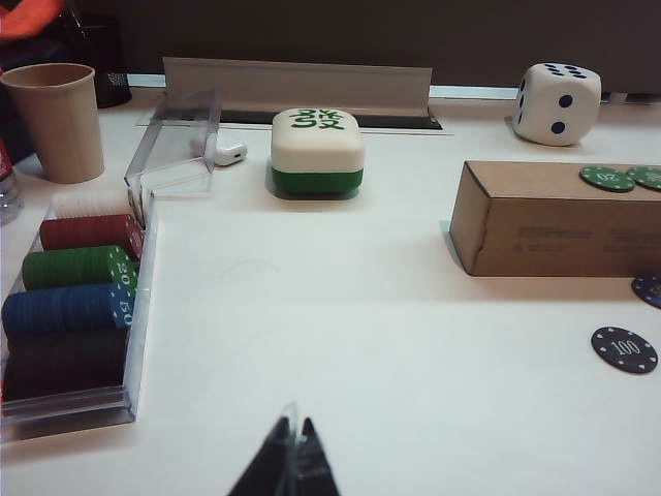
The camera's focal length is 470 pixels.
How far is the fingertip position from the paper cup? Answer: 0.421 m.
